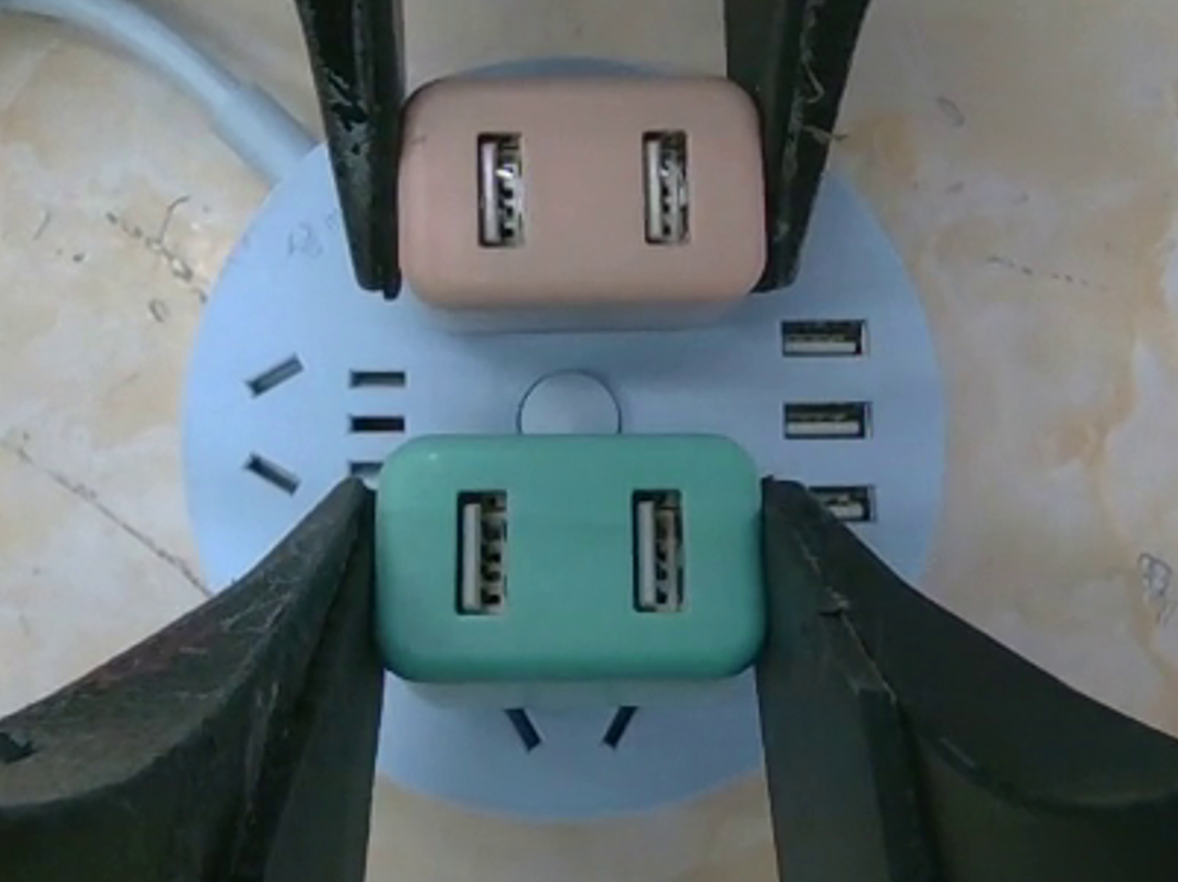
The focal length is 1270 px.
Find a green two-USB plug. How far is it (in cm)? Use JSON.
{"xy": [564, 543], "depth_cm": 12.8}
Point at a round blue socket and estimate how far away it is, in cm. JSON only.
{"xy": [332, 370], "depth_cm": 18.1}
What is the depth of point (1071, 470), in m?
0.214
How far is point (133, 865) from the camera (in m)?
0.061
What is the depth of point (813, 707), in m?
0.109
